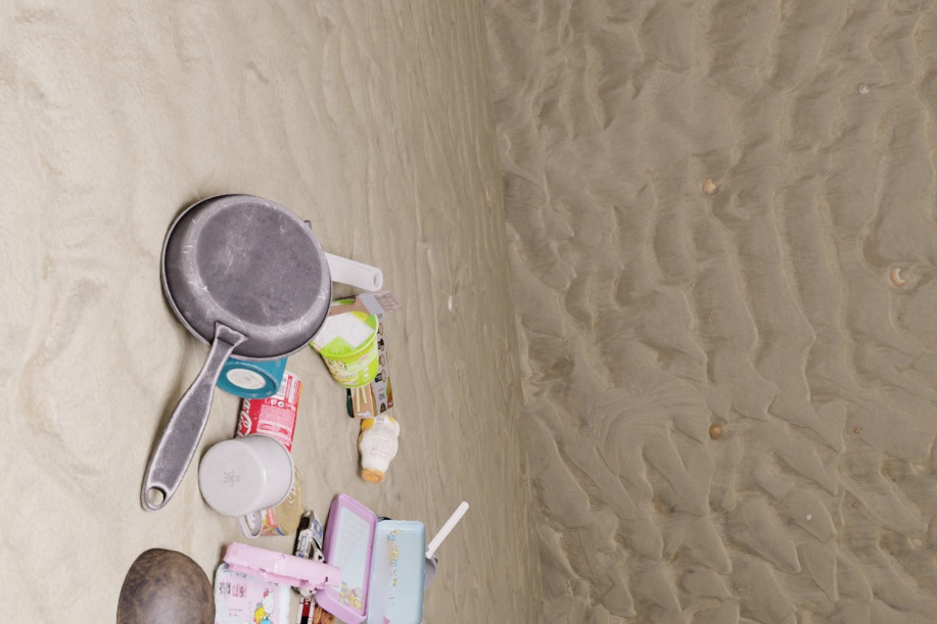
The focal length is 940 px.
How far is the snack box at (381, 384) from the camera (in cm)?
146.3
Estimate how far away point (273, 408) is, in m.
1.044
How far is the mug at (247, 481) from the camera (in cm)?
99.7
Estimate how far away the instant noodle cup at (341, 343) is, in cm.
134.3
